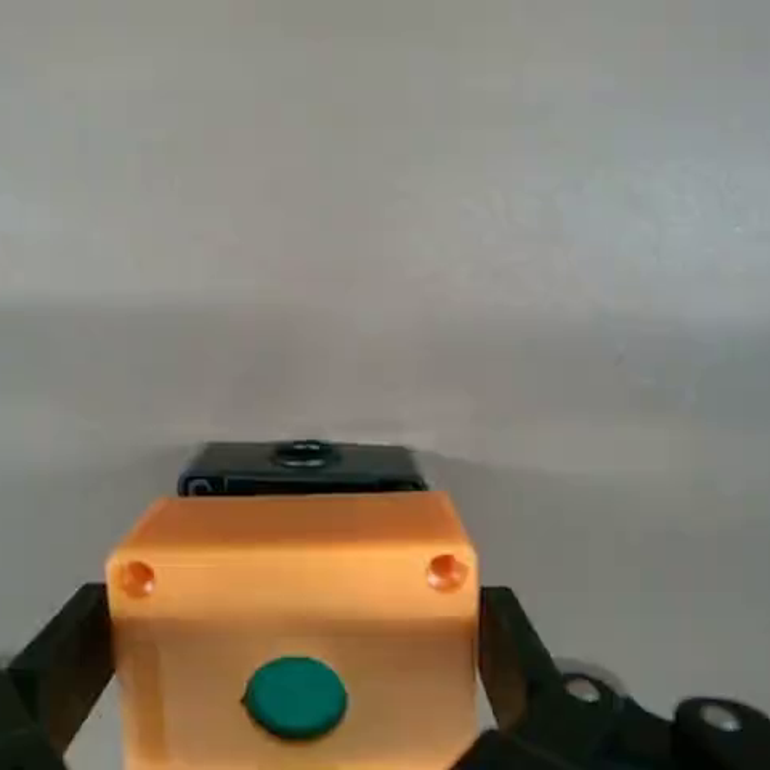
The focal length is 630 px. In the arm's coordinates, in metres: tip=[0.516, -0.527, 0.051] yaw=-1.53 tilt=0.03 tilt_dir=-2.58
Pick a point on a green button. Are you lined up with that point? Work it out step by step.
Green button: at (294, 697)
Going straight down, the gripper lands at: (301, 595)
Error right in the image ≈ 0.000 m
Error up in the image ≈ -0.007 m
Image right, in the arm's axes = (cos(yaw), sin(yaw)) = (cos(-1.53), sin(-1.53)) = (0.041, -0.999)
Image up, in the arm's axes = (-sin(yaw), cos(yaw)) = (0.999, 0.041)
Move = error right × image right + error up × image up = 0.000 × (0.041, -0.999) + (-0.007) × (0.999, 0.041) = (-0.007, 0.000) m
New position = tip + move = (0.516, -0.527) + (-0.007, 0.000) = (0.509, -0.527) m
Length of the move = √((-0.007)² + 0.000²) = 0.007 m
Lined up (within 0.02 m)? 0.007 < 0.02, so yes
